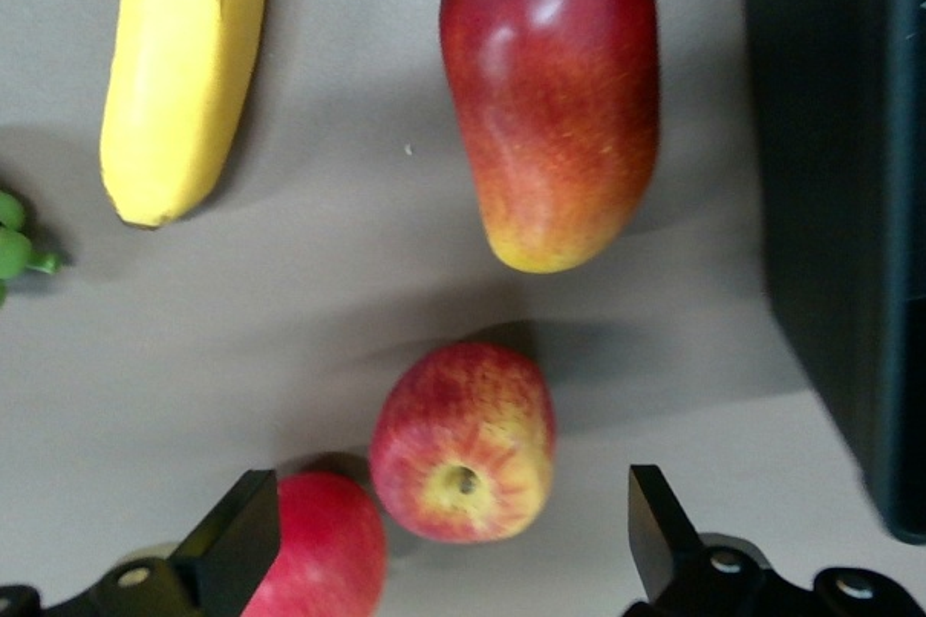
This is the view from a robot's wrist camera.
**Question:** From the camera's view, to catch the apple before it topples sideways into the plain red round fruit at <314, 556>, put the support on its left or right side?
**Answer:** left

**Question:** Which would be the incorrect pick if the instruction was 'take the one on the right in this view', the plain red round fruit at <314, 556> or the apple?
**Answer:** the plain red round fruit

